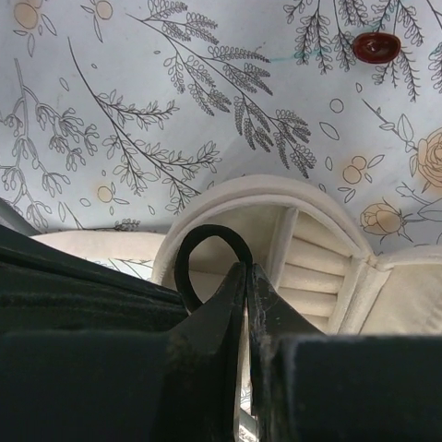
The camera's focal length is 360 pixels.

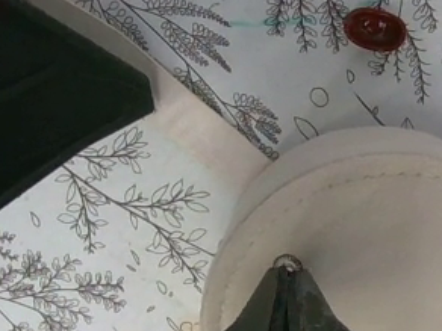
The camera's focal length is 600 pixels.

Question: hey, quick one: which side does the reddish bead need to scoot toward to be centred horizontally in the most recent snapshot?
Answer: left

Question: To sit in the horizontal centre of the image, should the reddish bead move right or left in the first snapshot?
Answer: left

